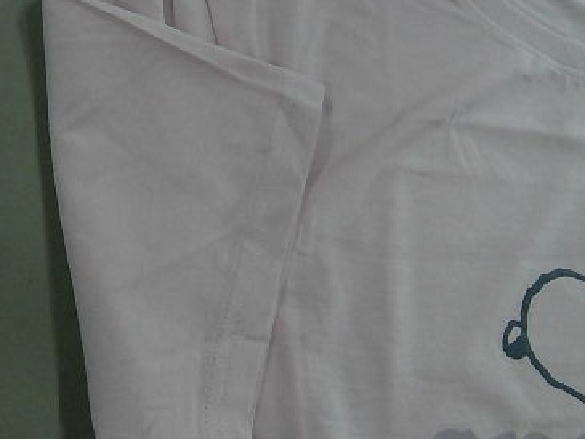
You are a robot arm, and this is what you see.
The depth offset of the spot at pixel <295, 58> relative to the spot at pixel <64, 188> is 5.2 cm.
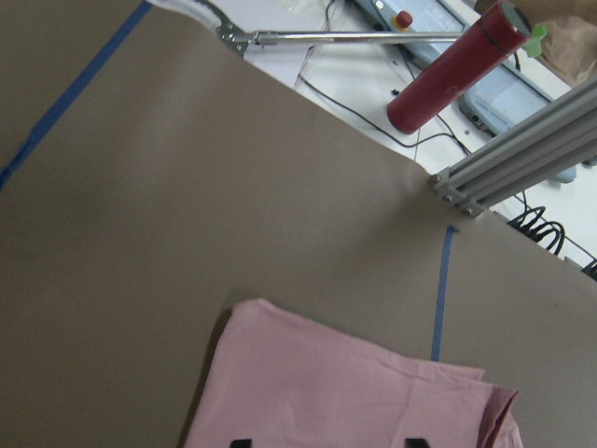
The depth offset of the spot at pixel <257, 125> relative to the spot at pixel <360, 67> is -28.6 cm.
